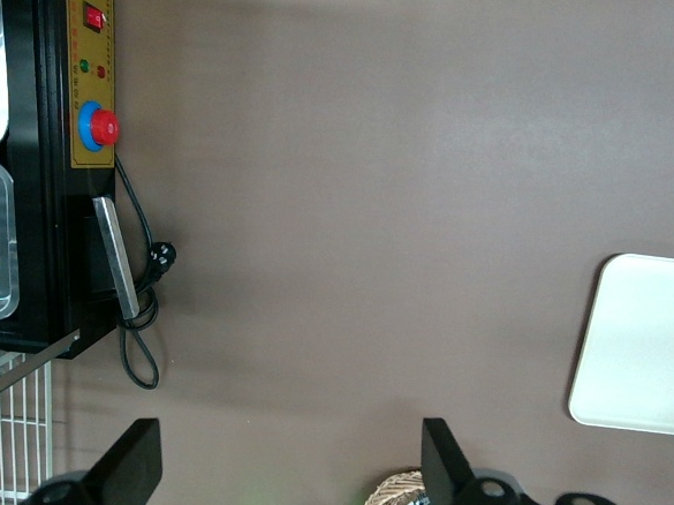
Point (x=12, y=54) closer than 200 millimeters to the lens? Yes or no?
no
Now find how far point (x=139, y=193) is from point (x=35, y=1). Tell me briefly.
Close to 233 millimeters.
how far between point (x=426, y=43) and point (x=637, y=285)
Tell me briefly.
roughly 422 millimeters
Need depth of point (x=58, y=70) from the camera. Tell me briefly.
445 millimeters, roughly.
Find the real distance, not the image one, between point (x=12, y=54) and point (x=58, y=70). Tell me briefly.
37 millimeters or so.
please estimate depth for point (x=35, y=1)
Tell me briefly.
That's 420 millimeters.
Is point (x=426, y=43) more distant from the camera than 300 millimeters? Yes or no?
yes
